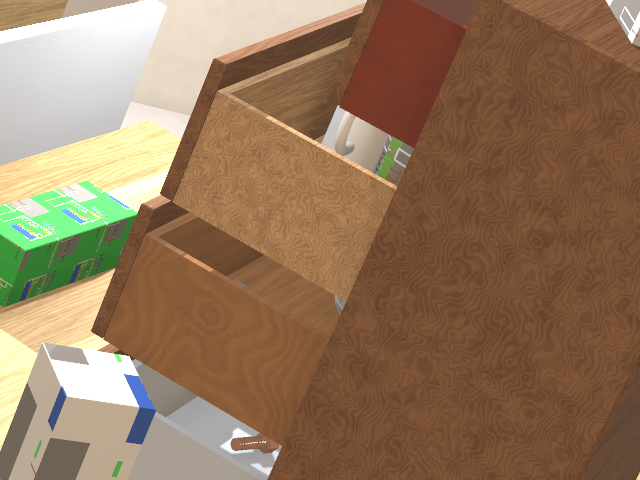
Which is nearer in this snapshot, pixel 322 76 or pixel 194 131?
pixel 194 131

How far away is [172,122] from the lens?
16.527 ft

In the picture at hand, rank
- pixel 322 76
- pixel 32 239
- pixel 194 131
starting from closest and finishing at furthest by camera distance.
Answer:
1. pixel 194 131
2. pixel 322 76
3. pixel 32 239

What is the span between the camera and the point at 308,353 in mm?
1822

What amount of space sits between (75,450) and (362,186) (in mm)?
296

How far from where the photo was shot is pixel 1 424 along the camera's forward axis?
2.014m

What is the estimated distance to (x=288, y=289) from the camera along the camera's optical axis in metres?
2.111

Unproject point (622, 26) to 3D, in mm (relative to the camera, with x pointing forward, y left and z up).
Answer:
(1730, -226, 160)

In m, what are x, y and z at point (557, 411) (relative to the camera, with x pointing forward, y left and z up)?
(1.728, -0.178, -0.128)

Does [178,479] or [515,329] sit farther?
[178,479]

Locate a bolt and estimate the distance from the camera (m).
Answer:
(254, 443), 2.101 m

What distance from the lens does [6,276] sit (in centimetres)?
219.6

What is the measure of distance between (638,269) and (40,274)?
29.47 inches

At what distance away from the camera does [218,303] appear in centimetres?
184.4

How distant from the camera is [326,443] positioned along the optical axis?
71.36 inches

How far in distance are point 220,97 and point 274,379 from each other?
0.752 feet

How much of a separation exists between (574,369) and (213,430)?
502mm

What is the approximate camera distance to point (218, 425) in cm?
213.1
